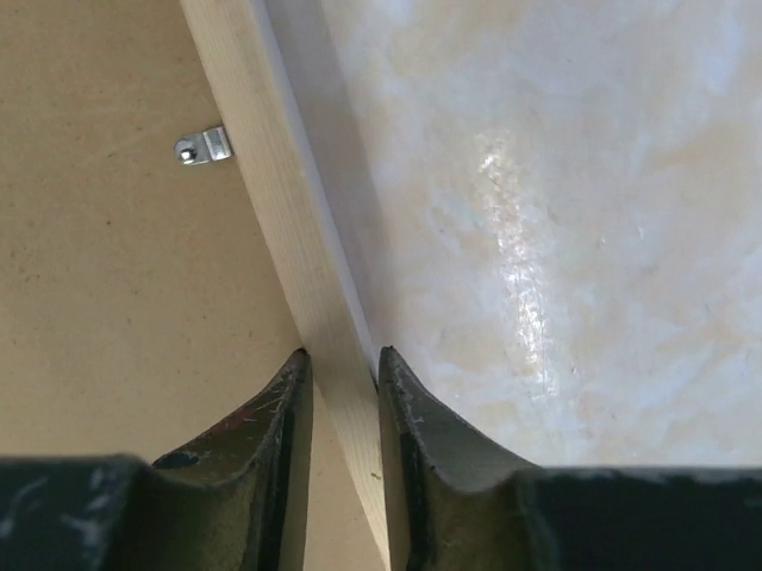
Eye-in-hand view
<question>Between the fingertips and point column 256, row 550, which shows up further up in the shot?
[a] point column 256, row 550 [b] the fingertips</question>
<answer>b</answer>
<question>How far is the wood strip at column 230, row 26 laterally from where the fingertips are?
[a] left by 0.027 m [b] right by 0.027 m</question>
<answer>a</answer>
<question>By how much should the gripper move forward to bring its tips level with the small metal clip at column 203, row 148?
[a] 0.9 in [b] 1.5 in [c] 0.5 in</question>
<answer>b</answer>
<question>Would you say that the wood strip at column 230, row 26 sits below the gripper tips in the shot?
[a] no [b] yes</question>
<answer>a</answer>
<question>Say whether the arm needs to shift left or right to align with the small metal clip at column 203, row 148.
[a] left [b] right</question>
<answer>a</answer>
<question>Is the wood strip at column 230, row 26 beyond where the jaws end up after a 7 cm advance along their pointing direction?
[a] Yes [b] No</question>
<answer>b</answer>
